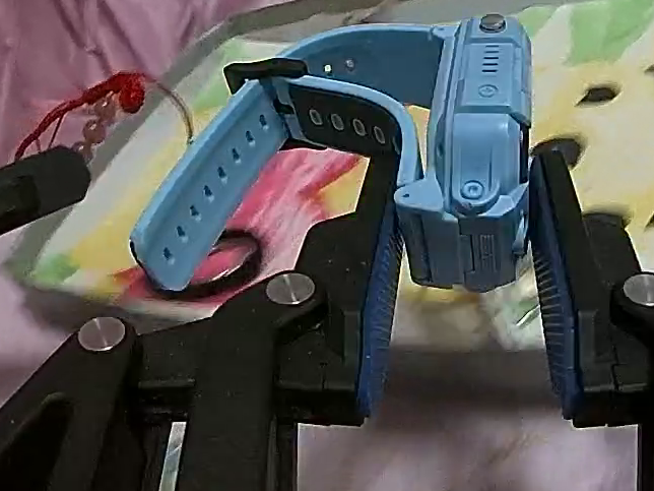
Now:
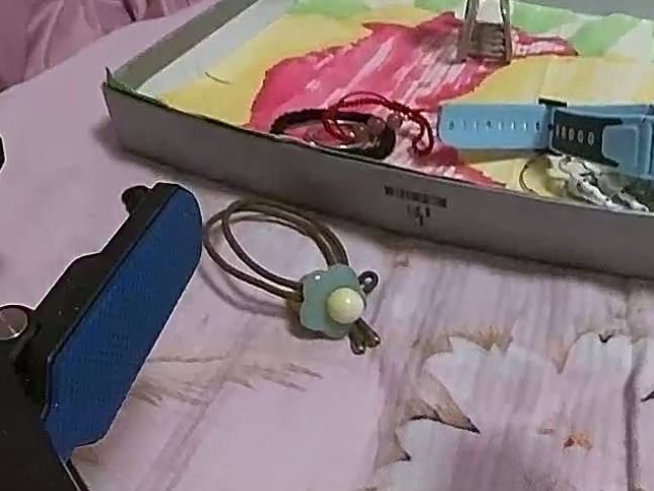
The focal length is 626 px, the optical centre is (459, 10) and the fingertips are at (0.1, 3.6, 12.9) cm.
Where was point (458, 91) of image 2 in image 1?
[336, 169]
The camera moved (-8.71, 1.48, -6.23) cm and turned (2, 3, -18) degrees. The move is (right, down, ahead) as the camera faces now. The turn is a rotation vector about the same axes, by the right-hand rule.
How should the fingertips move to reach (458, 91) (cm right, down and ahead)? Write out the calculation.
Same point in image 1: (336, 169)
Lens distortion: small
Without the rotation = (336, 169) rotated by (-2, -3, 18) degrees = (253, 142)
Disparity in x = 253 - 458 = -205 px
Pixels from centre = 253 - 459 = -206 px
Depth = (focal length * move right - pixels from centre * move ahead) / disparity = (626 * (-8.71) - (-206) * (-6.23)) / (-205) = (-5452.46 - 1283.38) / (-205) = -6735.84 / (-205) = 32.9 cm
Right of the camera = (x - centre x) * depth / focal length = (458 - 459) * 32.9 / 626 = -0.1 cm
Down from the camera = (y - centre y) * depth / focal length = (91 - 10) * 32.9 / 626 = 4.3 cm
From the fingertips = (right, down, depth) - fingertips = (-0.1, 4.3, 32.9) - (0.1, 3.6, 12.9) = (-0.2, 0.7, 20.0) cm
Is that point where the fingertips would close? no
